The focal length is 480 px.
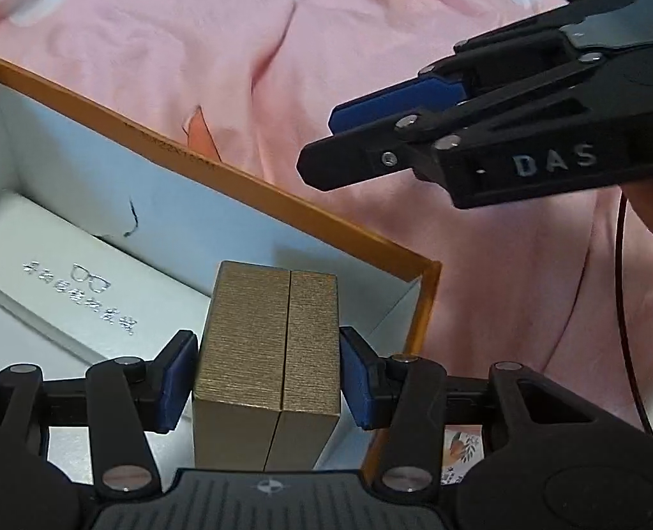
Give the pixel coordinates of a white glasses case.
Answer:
(75, 292)

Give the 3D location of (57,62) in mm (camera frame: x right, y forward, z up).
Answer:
(-188, 275, 142)

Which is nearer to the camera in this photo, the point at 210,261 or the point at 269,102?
the point at 210,261

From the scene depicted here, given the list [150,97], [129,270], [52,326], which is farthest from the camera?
[150,97]

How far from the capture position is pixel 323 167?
0.162 metres

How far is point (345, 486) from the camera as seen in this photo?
6.2cm

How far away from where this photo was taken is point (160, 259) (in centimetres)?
22.8

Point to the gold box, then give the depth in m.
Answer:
(267, 362), 0.131 m

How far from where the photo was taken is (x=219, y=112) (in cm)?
27.8

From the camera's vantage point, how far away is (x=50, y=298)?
200 millimetres

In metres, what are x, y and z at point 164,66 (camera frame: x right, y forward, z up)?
(-0.108, 0.288, 0.134)

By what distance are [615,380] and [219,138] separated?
0.920ft

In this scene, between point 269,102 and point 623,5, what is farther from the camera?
point 269,102

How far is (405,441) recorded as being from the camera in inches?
2.95

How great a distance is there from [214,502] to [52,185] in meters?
0.215

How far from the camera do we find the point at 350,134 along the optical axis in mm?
153

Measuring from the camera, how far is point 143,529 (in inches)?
1.94

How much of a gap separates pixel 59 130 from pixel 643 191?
0.785ft

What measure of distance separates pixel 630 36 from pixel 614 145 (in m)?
0.052
